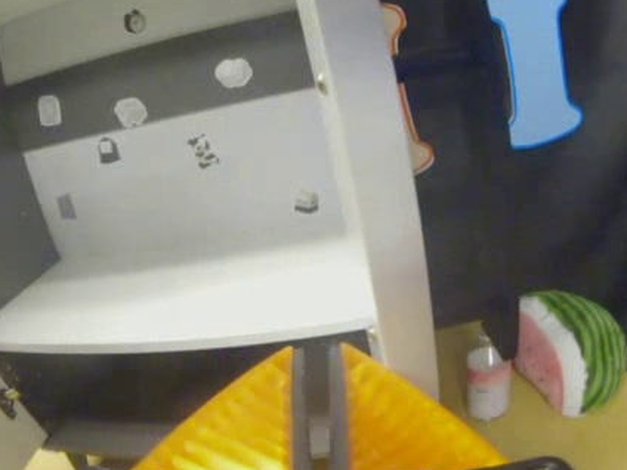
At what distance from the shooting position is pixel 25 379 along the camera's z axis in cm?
50.4

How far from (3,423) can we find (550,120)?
0.85 m

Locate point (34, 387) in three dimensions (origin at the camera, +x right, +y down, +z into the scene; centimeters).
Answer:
(-35.4, 24.3, 51.5)

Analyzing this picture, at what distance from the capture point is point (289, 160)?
0.63 meters

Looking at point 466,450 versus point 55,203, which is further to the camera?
point 55,203

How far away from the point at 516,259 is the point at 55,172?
2.429ft

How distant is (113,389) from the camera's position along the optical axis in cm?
60.1

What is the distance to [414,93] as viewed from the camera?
0.62 meters

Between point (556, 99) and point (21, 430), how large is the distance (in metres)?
0.87

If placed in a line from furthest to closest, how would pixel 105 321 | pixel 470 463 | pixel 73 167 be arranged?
pixel 73 167 → pixel 105 321 → pixel 470 463

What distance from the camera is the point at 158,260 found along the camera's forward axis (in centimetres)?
64.3

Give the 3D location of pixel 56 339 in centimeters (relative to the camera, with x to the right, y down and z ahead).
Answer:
(-27.5, 14.1, 45.6)

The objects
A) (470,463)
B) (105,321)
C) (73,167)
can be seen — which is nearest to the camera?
(470,463)

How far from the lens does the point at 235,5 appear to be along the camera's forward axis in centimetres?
53.4

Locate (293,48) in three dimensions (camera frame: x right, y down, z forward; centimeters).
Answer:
(-2.5, -26.9, 56.1)

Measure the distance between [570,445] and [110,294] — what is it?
0.61 metres

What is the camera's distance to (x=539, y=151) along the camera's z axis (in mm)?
647

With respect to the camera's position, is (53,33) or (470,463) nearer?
(470,463)

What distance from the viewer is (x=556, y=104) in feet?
1.96

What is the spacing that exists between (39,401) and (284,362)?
0.56 metres

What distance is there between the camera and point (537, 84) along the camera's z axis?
0.59 metres

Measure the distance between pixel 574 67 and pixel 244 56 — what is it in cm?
47.1

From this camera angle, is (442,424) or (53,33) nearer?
(442,424)
